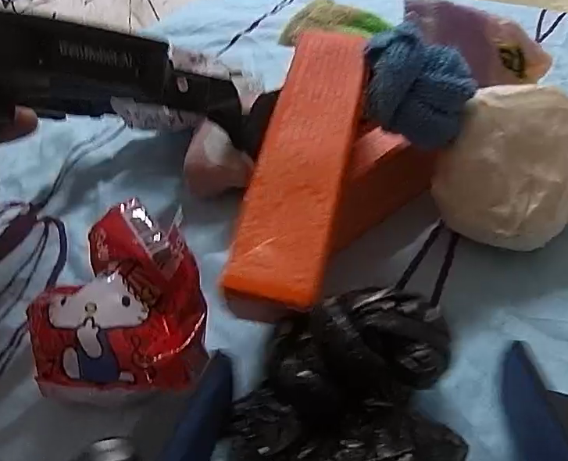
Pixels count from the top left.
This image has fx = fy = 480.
**Question:** In this image, is the black plastic bag at (x=355, y=414) over 4 cm away from the camera? (Y/N)
**Answer:** Y

**Question:** Find the depth of the orange box at (x=303, y=163).
**Answer:** about 12.4 cm

**Question:** Measure the straight-line distance from the spot at pixel (x=87, y=273) to the black plastic bag at (x=355, y=414).
**Answer:** about 13.6 cm

**Question:** From the camera, how far is the spot at pixel (x=87, y=273)?
**Answer:** about 19.0 cm

